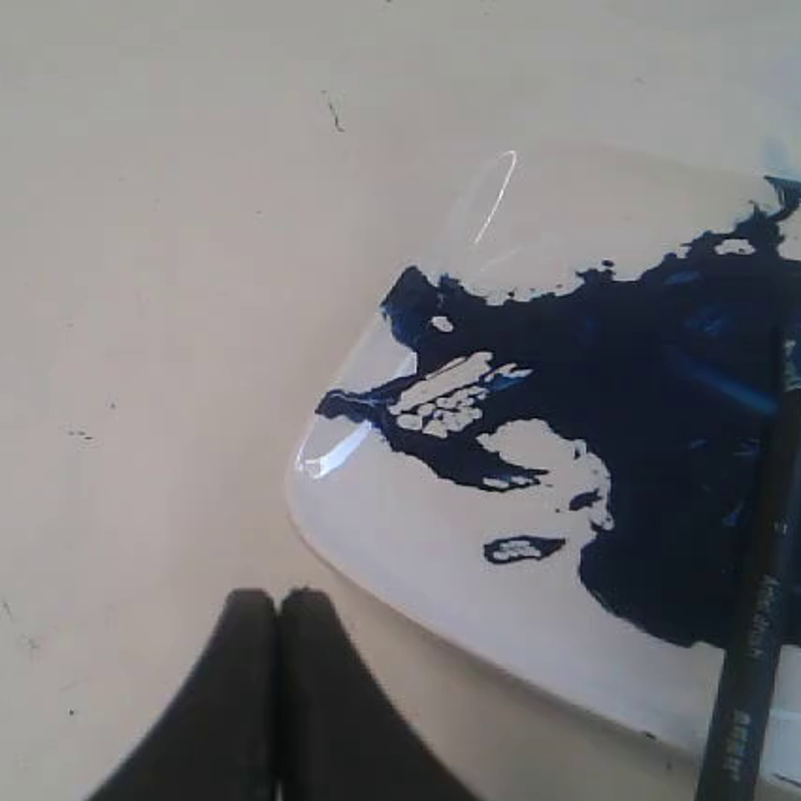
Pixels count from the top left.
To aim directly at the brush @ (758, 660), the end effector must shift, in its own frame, down.
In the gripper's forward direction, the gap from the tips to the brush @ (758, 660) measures 3.9 inches.
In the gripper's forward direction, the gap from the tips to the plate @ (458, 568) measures 5.3 inches.
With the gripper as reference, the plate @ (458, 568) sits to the right.
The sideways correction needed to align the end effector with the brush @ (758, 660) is 4.8 inches to the right.
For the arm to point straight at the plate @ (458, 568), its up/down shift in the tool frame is 2.6 inches down.
